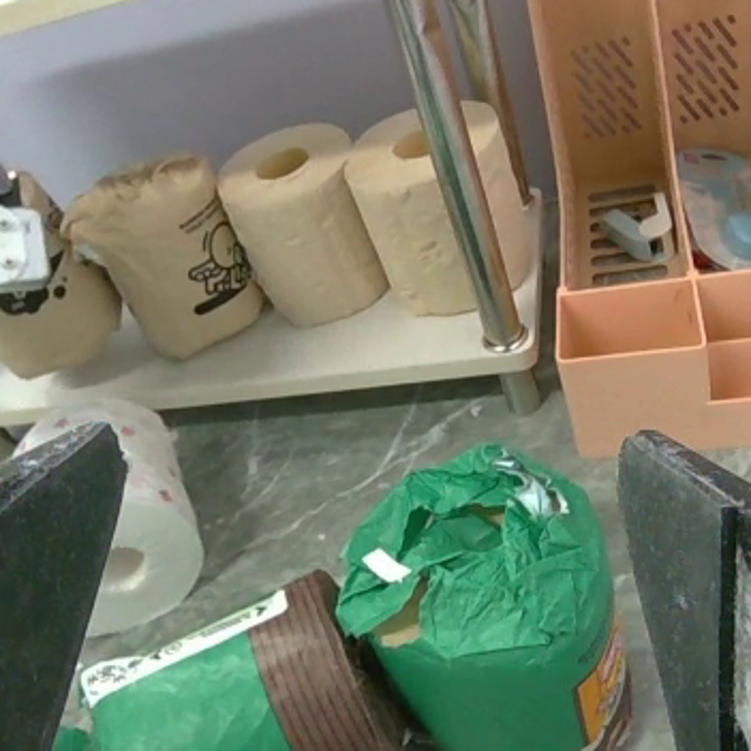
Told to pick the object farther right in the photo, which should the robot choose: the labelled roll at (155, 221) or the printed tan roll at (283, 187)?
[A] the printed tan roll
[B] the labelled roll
[A] the printed tan roll
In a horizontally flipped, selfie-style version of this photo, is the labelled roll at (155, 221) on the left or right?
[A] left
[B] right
[B] right
